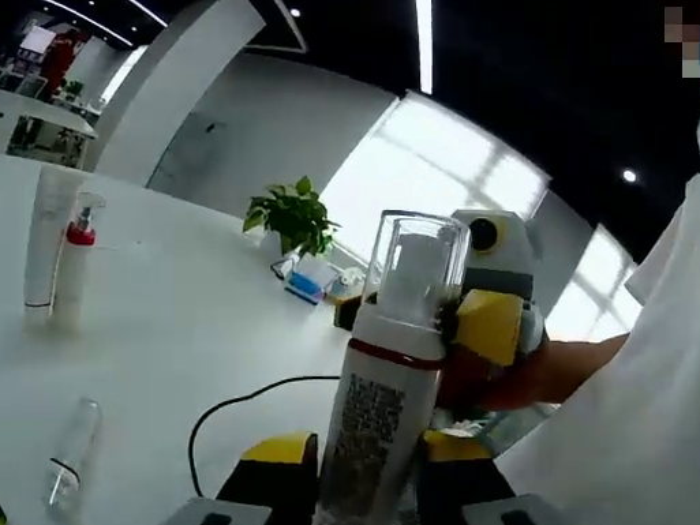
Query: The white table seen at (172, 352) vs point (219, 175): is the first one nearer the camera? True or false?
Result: true
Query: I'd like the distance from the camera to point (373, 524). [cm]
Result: approximately 7 centimeters
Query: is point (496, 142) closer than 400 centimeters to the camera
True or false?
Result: true
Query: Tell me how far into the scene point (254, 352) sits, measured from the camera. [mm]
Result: approximately 484 millimeters
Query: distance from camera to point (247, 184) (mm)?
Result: approximately 2731 millimeters
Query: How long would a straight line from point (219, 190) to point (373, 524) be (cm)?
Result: approximately 316 centimeters
